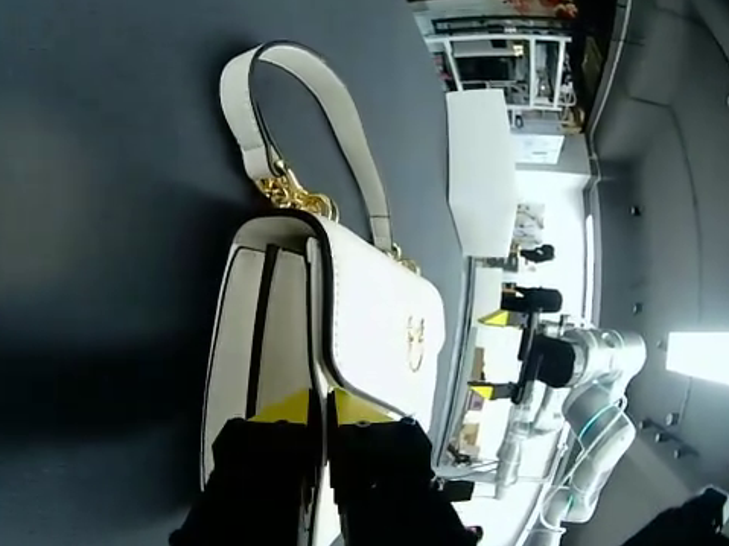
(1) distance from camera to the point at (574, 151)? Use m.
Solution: 3.925 m.
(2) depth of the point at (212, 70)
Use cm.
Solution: 10.7 cm.
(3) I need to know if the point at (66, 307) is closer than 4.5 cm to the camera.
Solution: No.
